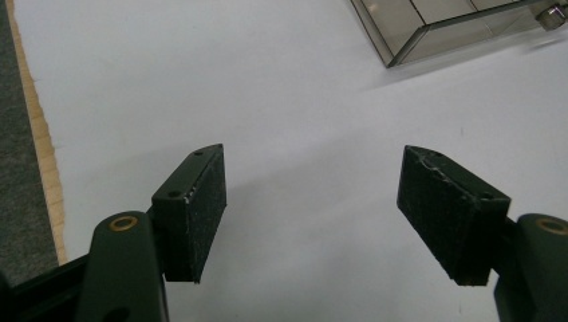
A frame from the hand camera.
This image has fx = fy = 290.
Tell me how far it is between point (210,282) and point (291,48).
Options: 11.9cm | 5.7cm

11.9cm

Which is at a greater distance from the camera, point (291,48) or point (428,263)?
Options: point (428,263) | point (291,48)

point (291,48)

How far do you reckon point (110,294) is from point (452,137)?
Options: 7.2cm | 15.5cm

15.5cm

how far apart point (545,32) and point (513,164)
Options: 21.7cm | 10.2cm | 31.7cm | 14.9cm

10.2cm

